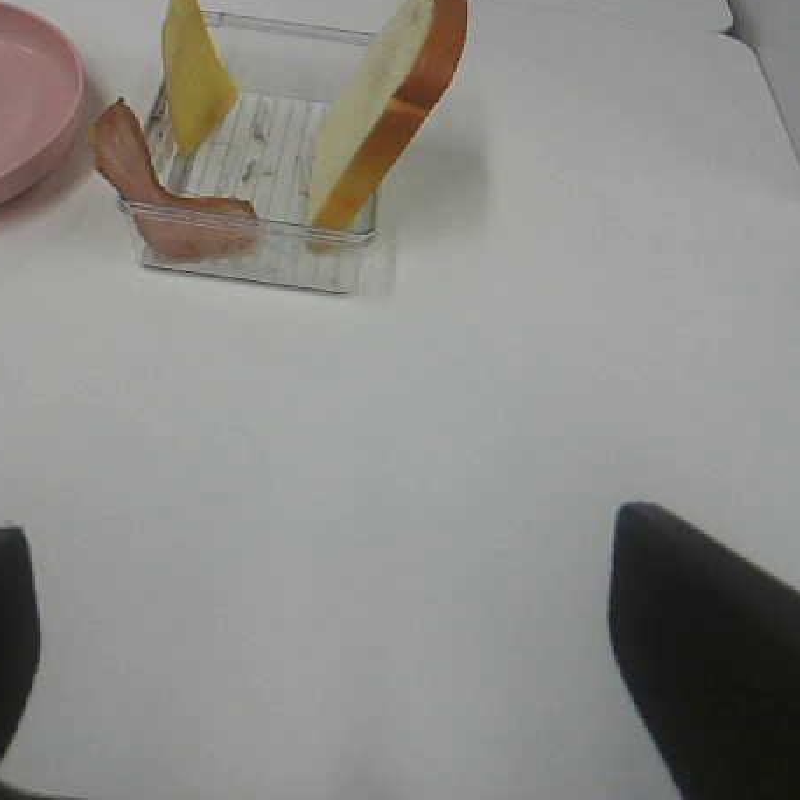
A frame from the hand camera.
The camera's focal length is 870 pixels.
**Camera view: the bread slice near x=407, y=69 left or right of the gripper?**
right

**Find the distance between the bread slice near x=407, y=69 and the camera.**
41.8 centimeters

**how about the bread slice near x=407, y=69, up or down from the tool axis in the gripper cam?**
up

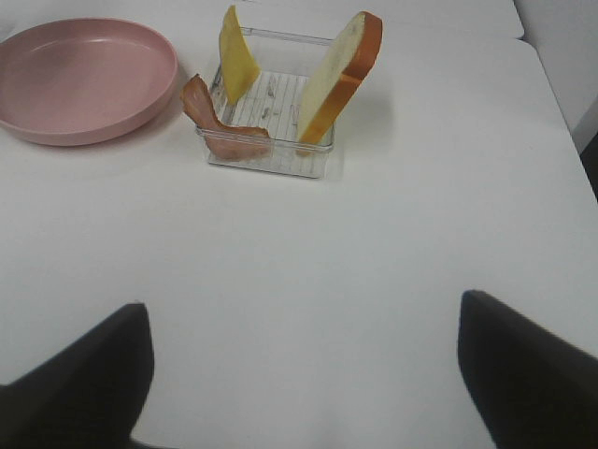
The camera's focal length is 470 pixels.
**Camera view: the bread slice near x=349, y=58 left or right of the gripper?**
right

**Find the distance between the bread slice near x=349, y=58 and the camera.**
41.8 centimeters

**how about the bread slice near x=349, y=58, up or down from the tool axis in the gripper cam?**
up

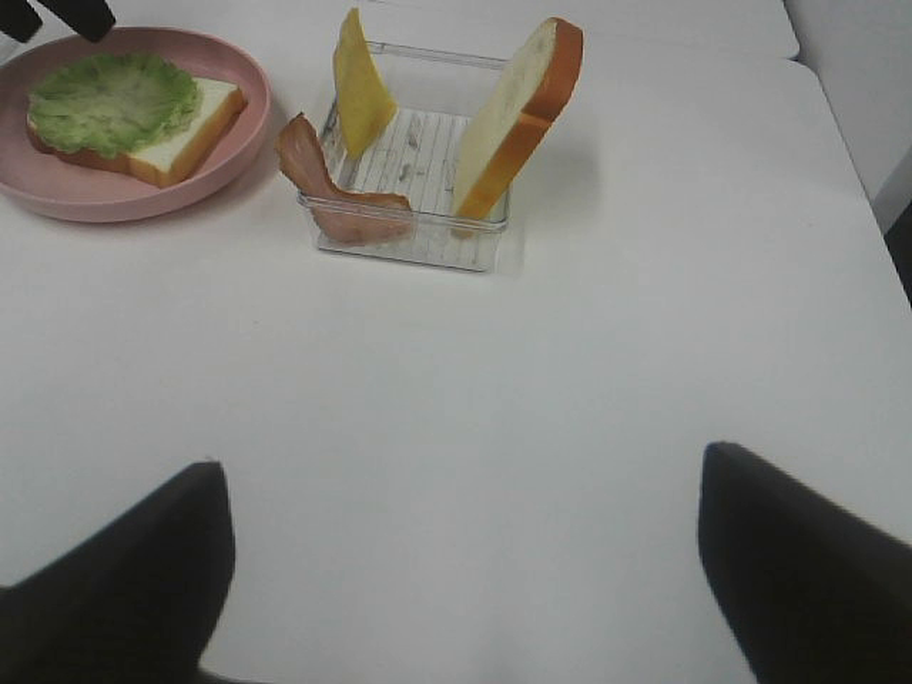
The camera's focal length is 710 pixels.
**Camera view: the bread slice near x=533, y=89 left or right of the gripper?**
right

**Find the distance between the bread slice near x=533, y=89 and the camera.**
41.7 centimeters

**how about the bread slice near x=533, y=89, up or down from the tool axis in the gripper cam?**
up

